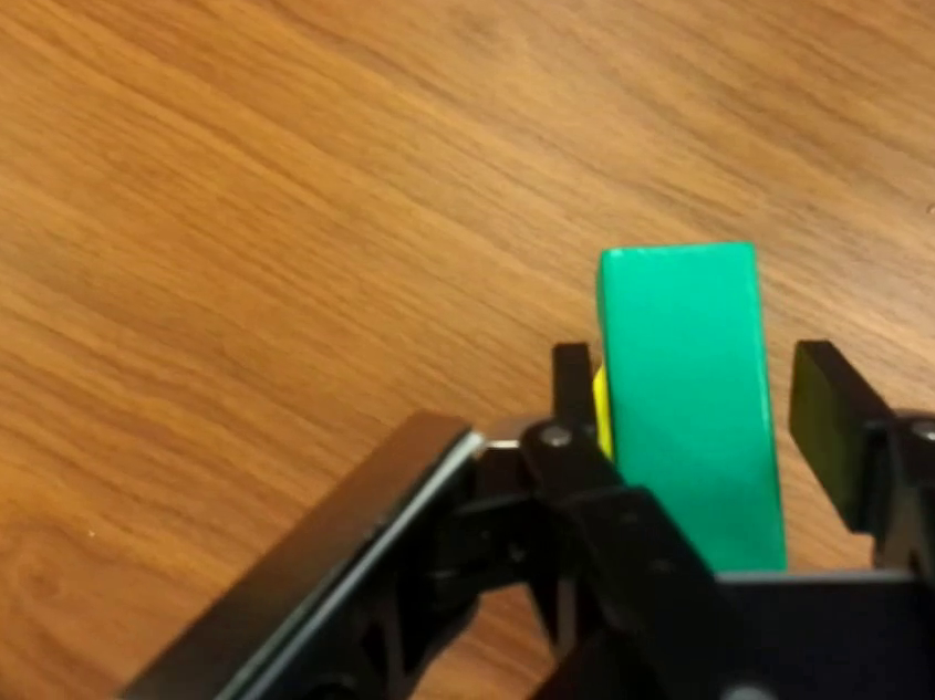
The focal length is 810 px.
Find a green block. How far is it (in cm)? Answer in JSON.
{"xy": [677, 292], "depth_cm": 15.6}
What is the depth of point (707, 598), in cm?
8.0
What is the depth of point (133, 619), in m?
0.220
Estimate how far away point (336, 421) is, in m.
0.230
